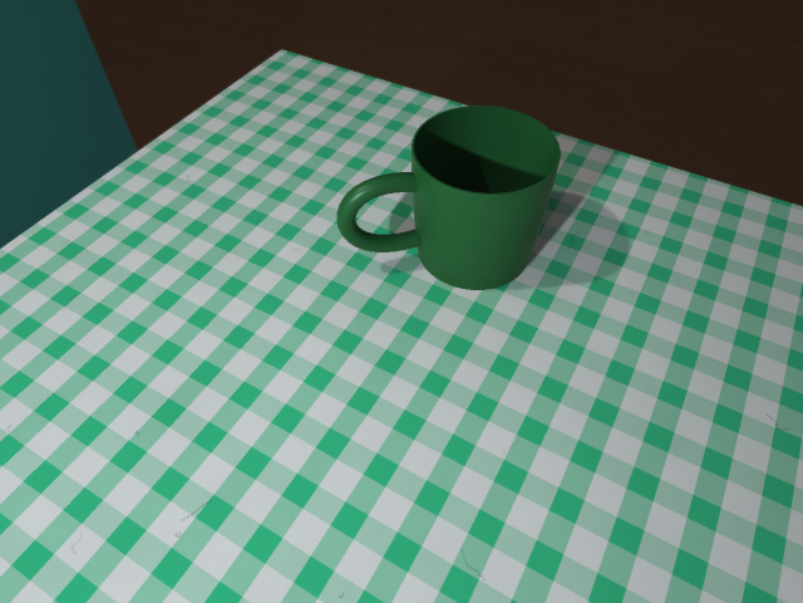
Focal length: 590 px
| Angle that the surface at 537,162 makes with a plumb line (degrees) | 2 |
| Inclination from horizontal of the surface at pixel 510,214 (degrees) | 89 |
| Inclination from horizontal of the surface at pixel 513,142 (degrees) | 89 |
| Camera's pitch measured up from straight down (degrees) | 40 |
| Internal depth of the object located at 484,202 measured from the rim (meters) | 0.068 |
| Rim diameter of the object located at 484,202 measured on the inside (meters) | 0.071 |
